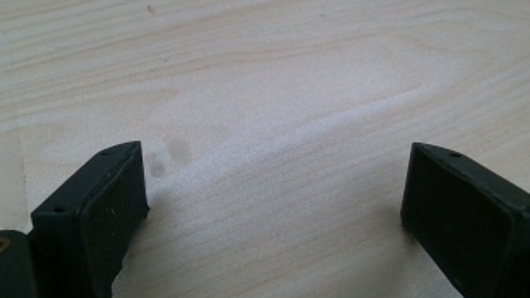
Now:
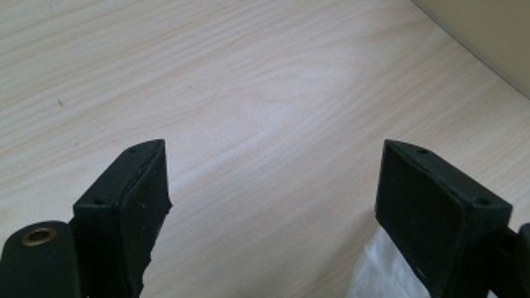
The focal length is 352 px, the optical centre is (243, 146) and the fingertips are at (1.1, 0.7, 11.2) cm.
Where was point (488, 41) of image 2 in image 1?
out of view
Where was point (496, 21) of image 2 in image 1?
out of view
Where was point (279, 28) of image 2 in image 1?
out of view
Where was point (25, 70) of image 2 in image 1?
out of view
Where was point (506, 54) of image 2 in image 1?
out of view
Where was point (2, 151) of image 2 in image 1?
[68, 52]
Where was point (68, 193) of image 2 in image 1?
[148, 118]
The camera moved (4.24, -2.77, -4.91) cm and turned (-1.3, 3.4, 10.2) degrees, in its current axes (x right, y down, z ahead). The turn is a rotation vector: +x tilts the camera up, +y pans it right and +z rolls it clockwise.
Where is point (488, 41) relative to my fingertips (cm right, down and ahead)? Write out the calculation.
Match in image 1: out of view, so can't triangulate
Depth ~ 18.2 cm
Right of the camera ~ 12.9 cm
Down from the camera ~ -5.5 cm
From the fingertips = (right, down, depth) - fingertips = (12.9, -5.5, 18.2) - (1.1, 0.7, 11.2) = (11.8, -6.2, 7.0) cm
Between the fingers? no
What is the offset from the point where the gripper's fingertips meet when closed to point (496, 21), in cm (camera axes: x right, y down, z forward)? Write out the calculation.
Match in image 1: out of view, so can't triangulate
Depth ~ 17.3 cm
Right of the camera ~ 12.6 cm
Down from the camera ~ -6.2 cm
From the fingertips = (right, down, depth) - fingertips = (12.6, -6.2, 17.3) - (1.1, 0.7, 11.2) = (11.5, -6.9, 6.1) cm
Between the fingers? no
